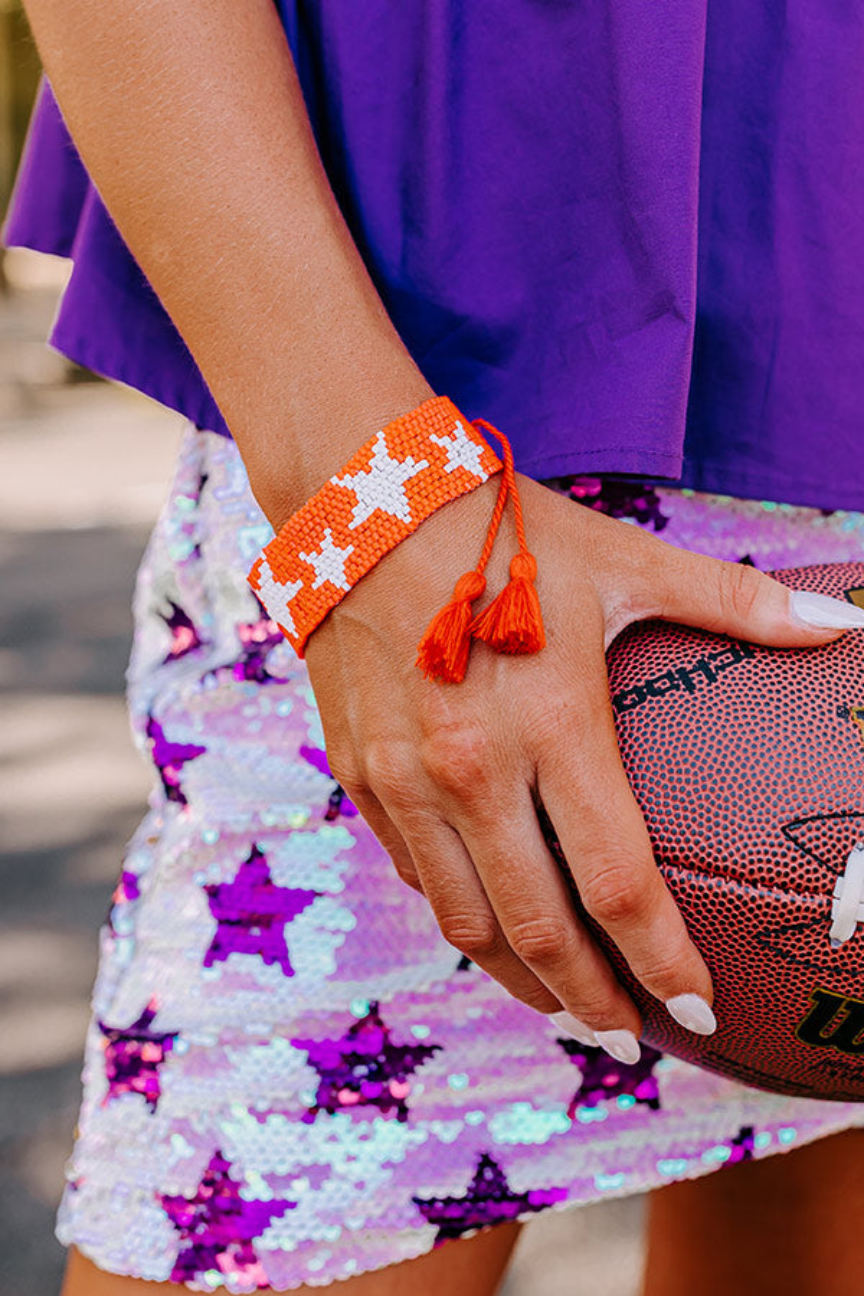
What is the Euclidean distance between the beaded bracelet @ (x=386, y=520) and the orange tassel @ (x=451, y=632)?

~36mm.

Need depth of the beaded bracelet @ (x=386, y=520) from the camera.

~520mm.

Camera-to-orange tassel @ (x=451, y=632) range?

~503mm.

